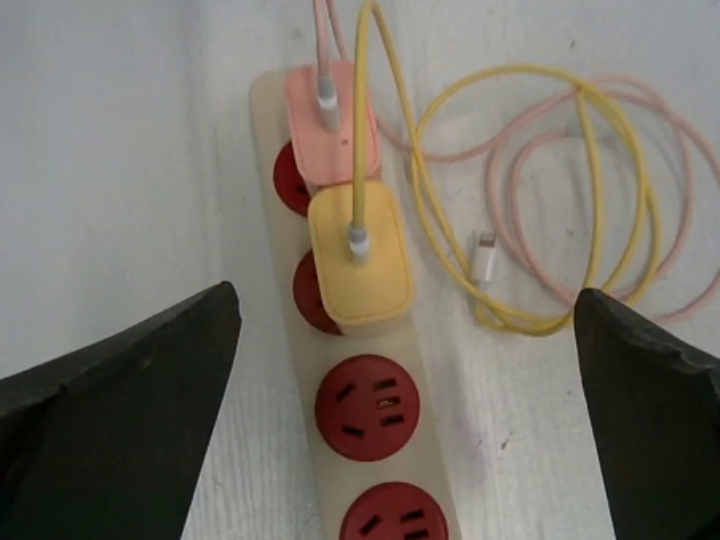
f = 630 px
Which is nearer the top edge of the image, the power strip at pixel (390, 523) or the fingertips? The fingertips
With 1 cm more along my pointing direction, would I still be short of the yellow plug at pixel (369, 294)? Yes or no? Yes
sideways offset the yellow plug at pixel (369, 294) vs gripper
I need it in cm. left by 1.2
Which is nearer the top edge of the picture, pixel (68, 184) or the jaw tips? Pixel (68, 184)
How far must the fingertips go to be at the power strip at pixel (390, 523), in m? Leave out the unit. 0.104
